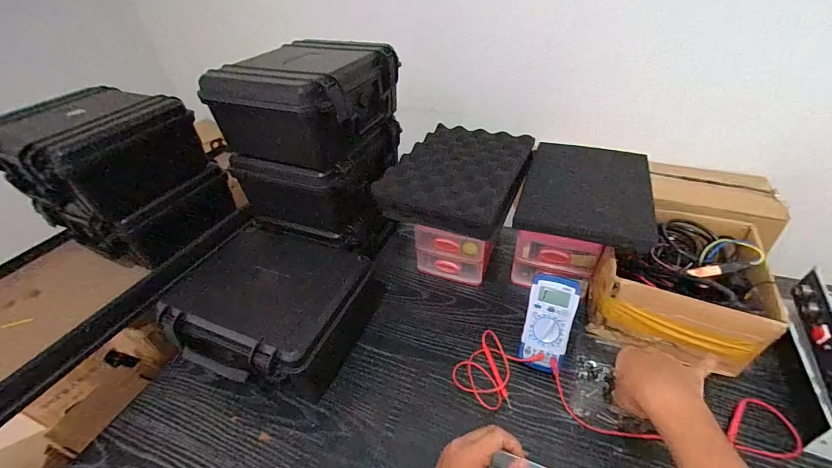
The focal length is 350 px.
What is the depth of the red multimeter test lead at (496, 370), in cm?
52.6
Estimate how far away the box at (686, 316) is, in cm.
55.8
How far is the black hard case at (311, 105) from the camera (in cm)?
61.1
